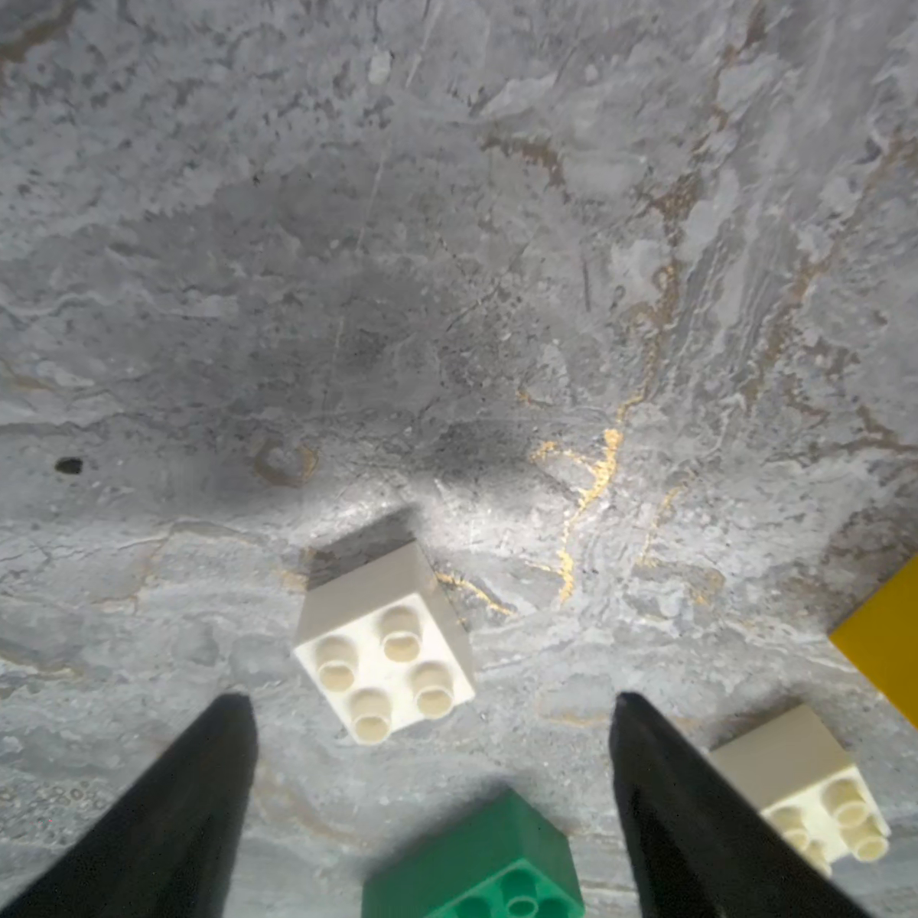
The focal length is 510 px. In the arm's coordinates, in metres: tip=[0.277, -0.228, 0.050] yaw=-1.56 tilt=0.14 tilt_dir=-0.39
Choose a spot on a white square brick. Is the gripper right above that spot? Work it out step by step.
White square brick: at (385, 658)
Where the gripper would land: (428, 641)
Gap right in the picture ≈ -0.010 m
Gap up in the picture ≈ -0.002 m
Picture right, in the arm's axes = (cos(yaw), sin(yaw)) = (cos(-1.56), sin(-1.56)) = (0.011, -1.000)
Picture up, in the arm's axes = (-sin(yaw), cos(yaw)) = (1.000, 0.011)
Move = gap right × picture right + gap up × picture up = -0.010 × (0.011, -1.000) + (-0.002) × (1.000, 0.011) = (-0.002, 0.010) m
Goal = tip + move = (0.277, -0.228) + (-0.002, 0.010) = (0.275, -0.218) m
Length of the move = √((-0.002)² + 0.010²) = 0.010 m
Lined up (within 0.02 m)? 0.010 < 0.02, so yes
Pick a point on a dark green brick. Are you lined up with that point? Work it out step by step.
Dark green brick: at (497, 868)
Where the gripper would land: (428, 641)
Gap right in the picture ≈ 0.019 m
Gap up in the picture ≈ -0.079 m
Picture right, in the arm's axes = (cos(yaw), sin(yaw)) = (cos(-1.56), sin(-1.56)) = (0.011, -1.000)
Picture up, in the arm's axes = (-sin(yaw), cos(yaw)) = (1.000, 0.011)
Move = gap right × picture right + gap up × picture up = 0.019 × (0.011, -1.000) + (-0.079) × (1.000, 0.011) = (-0.079, -0.020) m
Goal = tip + move = (0.277, -0.228) + (-0.079, -0.020) = (0.198, -0.248) m
Length of the move = √((-0.079)² + (-0.020)²) = 0.081 m
Lined up (within 0.02 m)? 0.081 ≥ 0.02, so no
